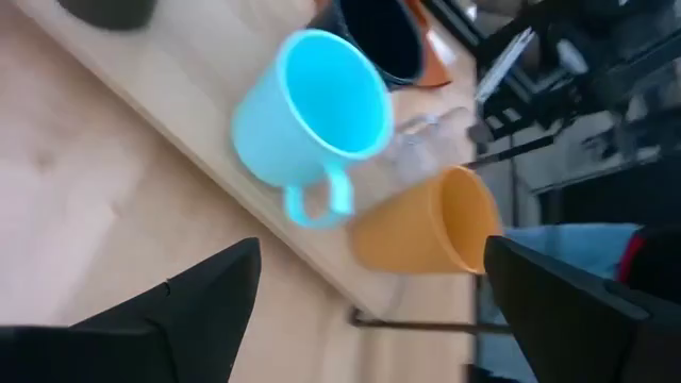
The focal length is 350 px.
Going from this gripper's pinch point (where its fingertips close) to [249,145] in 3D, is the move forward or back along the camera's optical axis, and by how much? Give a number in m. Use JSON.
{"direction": "forward", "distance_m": 0.119}

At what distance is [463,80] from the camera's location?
0.619 meters

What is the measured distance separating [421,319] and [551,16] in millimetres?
557

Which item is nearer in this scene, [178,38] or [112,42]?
[112,42]

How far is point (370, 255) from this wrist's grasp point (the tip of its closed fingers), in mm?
183

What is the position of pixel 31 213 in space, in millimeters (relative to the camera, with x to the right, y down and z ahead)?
(-189, 11, 206)

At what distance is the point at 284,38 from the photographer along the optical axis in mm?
322

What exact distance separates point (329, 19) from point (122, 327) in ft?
0.782

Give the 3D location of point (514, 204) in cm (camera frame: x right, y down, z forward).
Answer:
(119.9, 7.0, 240.4)

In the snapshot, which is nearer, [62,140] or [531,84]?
[62,140]

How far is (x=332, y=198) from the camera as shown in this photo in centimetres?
20.4

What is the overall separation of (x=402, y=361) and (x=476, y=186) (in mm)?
202

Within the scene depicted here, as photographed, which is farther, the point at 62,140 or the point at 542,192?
the point at 542,192

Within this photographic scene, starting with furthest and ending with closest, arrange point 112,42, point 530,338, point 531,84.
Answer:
point 531,84 → point 112,42 → point 530,338

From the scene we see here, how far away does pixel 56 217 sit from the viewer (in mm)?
213

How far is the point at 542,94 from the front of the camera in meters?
0.777

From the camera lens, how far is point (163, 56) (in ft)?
0.801

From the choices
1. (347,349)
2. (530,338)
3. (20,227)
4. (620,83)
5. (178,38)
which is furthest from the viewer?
(620,83)

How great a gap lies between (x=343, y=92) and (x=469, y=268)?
15.3 centimetres

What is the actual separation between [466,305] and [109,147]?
41.6cm

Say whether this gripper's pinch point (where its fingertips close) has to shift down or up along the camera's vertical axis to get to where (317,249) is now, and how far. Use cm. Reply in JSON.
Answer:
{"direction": "down", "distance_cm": 2.5}

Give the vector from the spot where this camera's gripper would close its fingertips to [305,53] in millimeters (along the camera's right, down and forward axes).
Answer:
(-34, -110, 112)

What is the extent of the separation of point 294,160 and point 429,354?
28.3 centimetres

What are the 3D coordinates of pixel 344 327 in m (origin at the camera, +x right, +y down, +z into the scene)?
(0.001, 0.123, 0.320)

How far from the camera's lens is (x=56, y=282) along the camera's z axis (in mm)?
204

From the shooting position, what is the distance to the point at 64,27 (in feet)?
0.690

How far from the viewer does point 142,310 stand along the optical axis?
62mm
